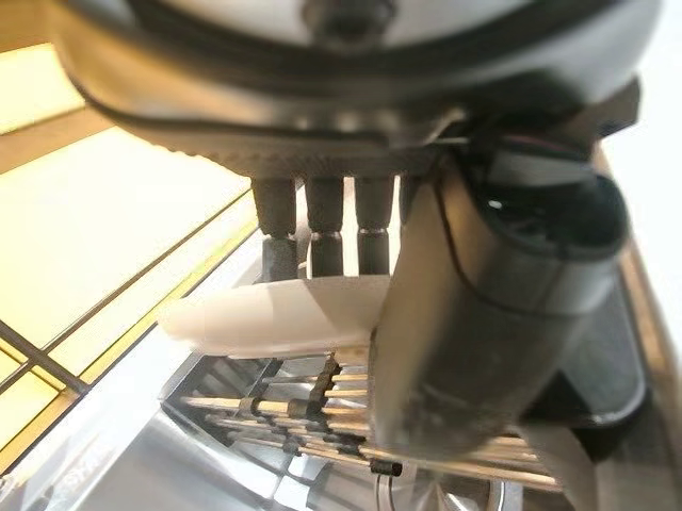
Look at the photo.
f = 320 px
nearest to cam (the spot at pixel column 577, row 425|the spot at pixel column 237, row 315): spot at pixel column 577, row 425
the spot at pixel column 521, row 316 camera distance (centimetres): 5
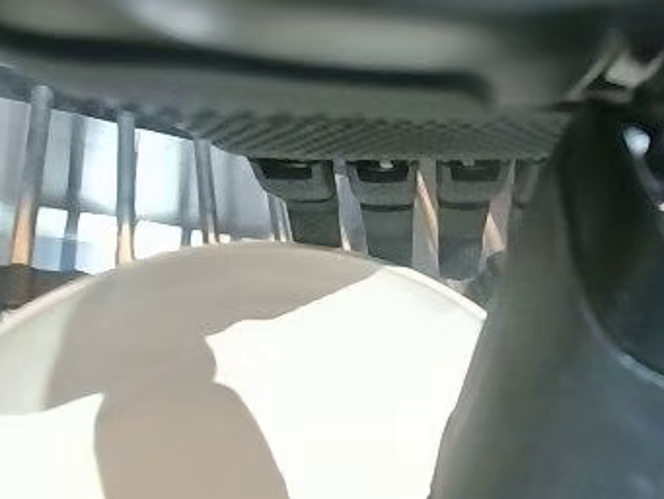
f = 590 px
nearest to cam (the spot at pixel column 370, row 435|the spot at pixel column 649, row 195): spot at pixel column 649, row 195
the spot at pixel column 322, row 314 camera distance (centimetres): 19
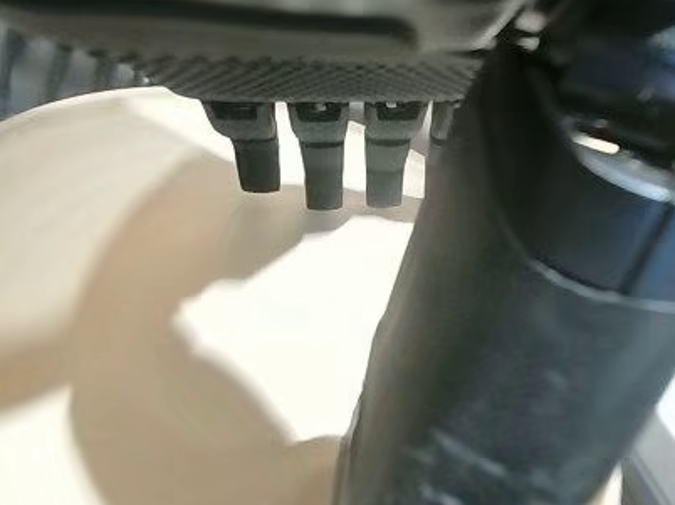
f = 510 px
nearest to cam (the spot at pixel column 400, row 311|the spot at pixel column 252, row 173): spot at pixel column 400, row 311
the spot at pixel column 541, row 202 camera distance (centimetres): 5
